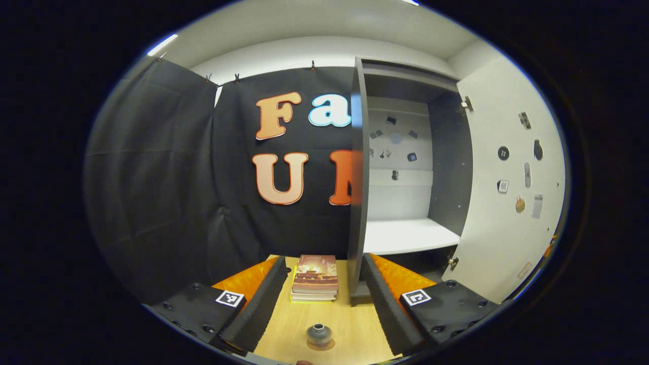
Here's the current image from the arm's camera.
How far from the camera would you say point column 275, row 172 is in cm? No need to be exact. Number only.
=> 86
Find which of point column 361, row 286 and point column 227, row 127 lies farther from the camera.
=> point column 227, row 127
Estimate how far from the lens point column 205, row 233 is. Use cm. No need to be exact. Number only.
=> 71
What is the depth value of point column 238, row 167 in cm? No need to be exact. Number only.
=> 89
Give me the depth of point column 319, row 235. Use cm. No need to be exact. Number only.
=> 87
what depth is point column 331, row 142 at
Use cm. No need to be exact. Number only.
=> 81
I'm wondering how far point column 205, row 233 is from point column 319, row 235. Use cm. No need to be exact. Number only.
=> 67
